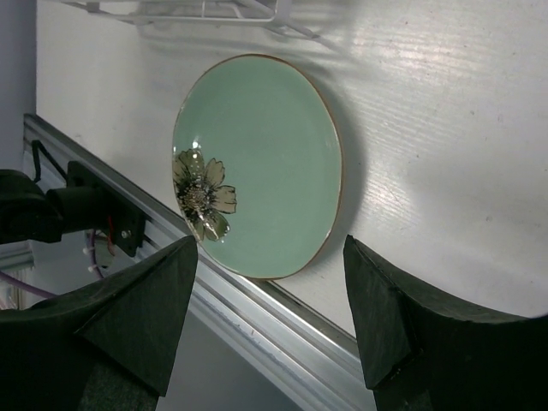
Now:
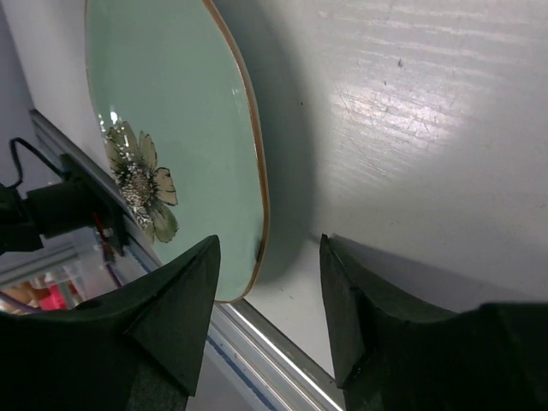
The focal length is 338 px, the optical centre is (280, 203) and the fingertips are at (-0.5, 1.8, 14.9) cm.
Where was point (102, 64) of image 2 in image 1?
[197, 110]
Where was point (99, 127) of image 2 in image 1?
[172, 150]
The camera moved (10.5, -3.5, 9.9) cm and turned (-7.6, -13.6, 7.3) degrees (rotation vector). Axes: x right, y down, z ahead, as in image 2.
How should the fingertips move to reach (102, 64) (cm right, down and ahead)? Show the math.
In image 1: (197, 110)
Lens distortion: small
Corrected for the turn = (197, 110) rotated by (7.6, 13.6, -7.3) degrees = (263, 70)
Parallax in x = 263 − 102 = 161 px
Pixels from centre = 263 − 280 = -17 px
Depth = (focal length × move right − pixels from centre × move ahead) ÷ parallax = (338 × 10.5 − (-17) × 9.9) ÷ 161 = (3549 − (-168.3)) ÷ 161 = 3717.3 ÷ 161 = 23.1 cm
Right of the camera ≈ -12.4 cm
Down from the camera ≈ -9.6 cm
From the fingertips = (right, down, depth) − fingertips = (-12.4, -9.6, 23.1) − (-0.5, 1.8, 14.9) = (-11.9, -11.4, 8.2) cm
Between the fingers? no
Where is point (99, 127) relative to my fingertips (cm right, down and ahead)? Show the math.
In image 1: (172, 150)
Lens distortion: small
Corrected for the turn = (172, 150) rotated by (7.6, 13.6, -7.3) degrees = (245, 115)
Parallax in x = 245 − 99 = 146 px
Pixels from centre = 245 − 280 = -35 px
Depth = (focal length × move right − pixels from centre × move ahead) ÷ parallax = (338 × 10.5 − (-35) × 9.9) ÷ 146 = (3549 − (-346.5)) ÷ 146 = 3895.5 ÷ 146 = 26.7 cm
Right of the camera ≈ -14.5 cm
Down from the camera ≈ -6.1 cm
From the fingertips = (right, down, depth) − fingertips = (-14.5, -6.1, 26.7) − (-0.5, 1.8, 14.9) = (-14.0, -7.9, 11.8) cm
Between the fingers? no
